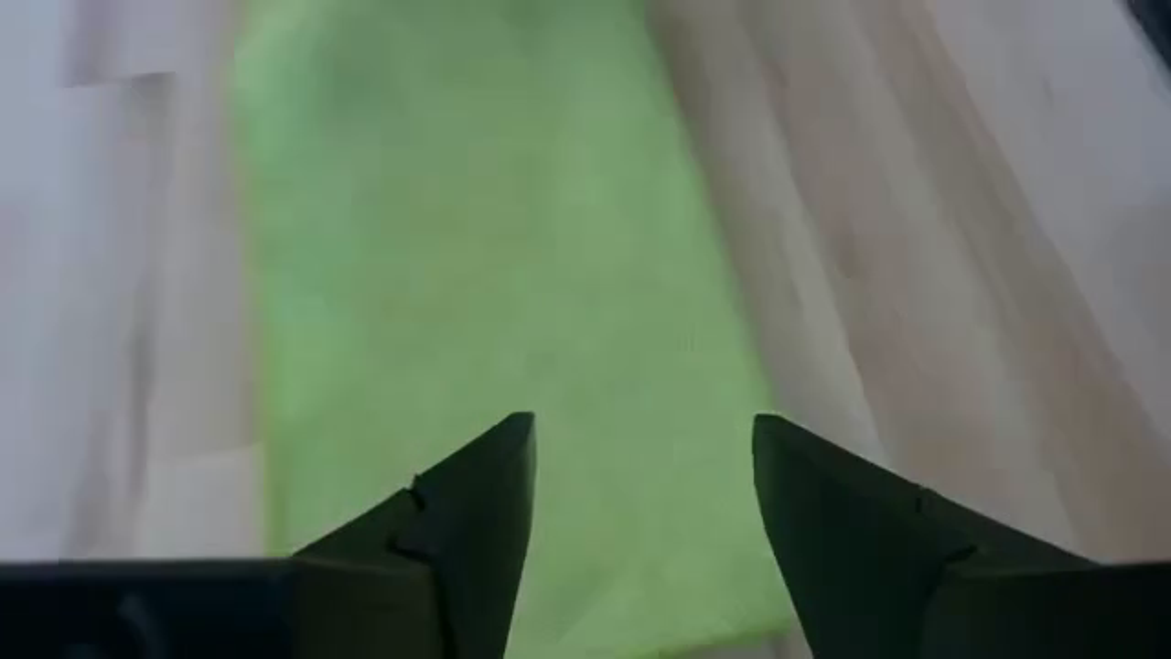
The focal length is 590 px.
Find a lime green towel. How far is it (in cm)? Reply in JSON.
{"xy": [494, 275], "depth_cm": 19.8}
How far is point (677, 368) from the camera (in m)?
0.18
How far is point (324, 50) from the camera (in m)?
0.23
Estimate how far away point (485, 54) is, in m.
0.23
